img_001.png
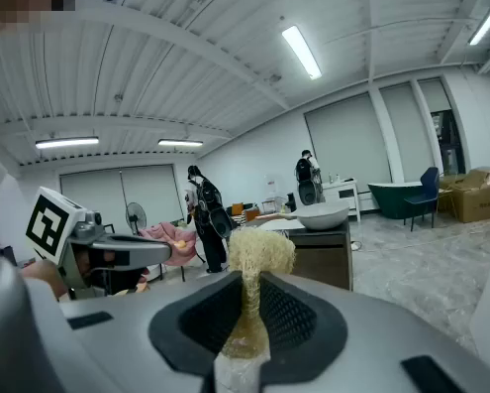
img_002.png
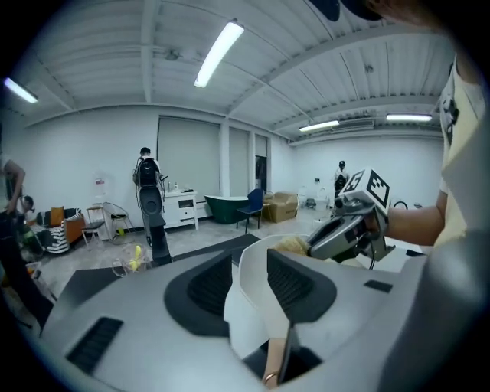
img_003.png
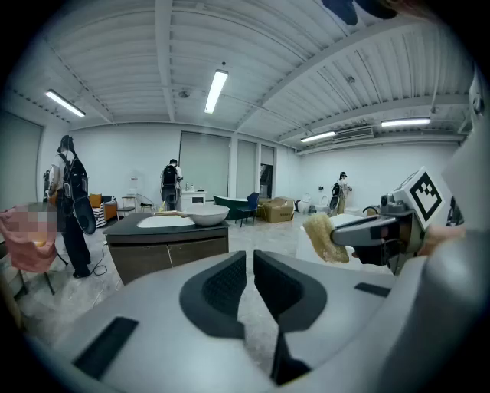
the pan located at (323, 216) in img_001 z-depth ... 0.62 metres.
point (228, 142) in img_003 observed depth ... 3.71 metres.
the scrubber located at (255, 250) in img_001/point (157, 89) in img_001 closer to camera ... The scrubber located at (255, 250) in img_001.
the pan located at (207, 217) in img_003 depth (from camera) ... 0.67 metres.
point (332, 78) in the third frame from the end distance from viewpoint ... 2.33 metres.
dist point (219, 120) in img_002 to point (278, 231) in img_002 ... 3.16 metres.
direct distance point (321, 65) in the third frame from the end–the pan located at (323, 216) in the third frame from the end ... 2.96 metres.
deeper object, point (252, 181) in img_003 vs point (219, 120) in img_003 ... Point (252, 181) in img_003.
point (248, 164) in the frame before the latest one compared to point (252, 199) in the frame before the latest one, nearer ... Point (252, 199) in the frame before the latest one.
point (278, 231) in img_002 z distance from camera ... 2.23 metres.
